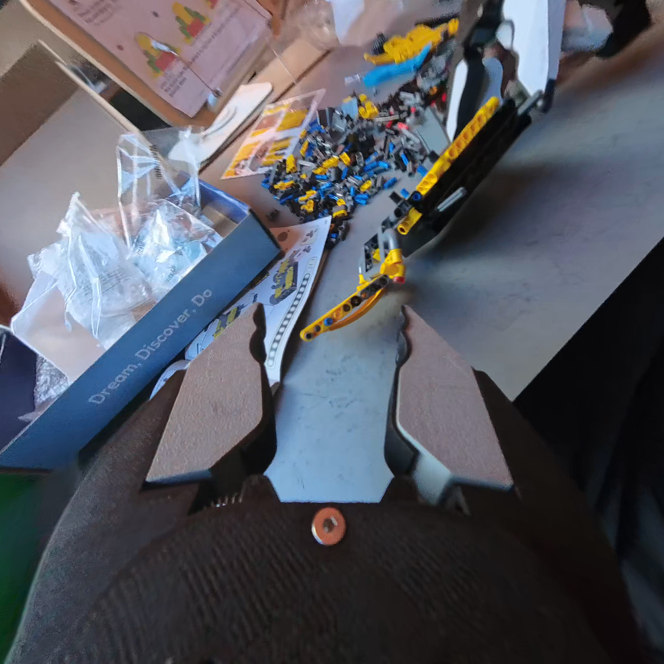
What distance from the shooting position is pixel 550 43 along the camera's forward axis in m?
0.161

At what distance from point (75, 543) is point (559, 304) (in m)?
0.251

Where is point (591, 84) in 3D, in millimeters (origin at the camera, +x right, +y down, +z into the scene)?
(242, -231, 260)

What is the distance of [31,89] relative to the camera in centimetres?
39.4

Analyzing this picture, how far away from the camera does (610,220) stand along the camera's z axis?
0.201 meters

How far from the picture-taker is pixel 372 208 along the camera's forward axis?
0.299 metres

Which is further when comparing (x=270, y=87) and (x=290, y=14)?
(x=270, y=87)

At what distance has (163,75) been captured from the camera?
1.293 ft

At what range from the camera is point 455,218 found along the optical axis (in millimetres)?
253

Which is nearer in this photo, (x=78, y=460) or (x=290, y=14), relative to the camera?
(x=78, y=460)

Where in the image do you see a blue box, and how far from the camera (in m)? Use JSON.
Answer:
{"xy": [162, 341], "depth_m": 0.273}

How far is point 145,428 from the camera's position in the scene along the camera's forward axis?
7.1 cm

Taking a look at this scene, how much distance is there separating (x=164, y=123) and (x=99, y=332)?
1384 mm

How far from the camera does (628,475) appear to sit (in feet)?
0.646

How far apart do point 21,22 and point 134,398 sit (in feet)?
5.398

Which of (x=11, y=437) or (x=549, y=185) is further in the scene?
(x=11, y=437)

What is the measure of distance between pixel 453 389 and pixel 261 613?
6.8 cm

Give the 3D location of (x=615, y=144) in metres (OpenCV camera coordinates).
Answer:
(0.229, -0.151, 0.225)
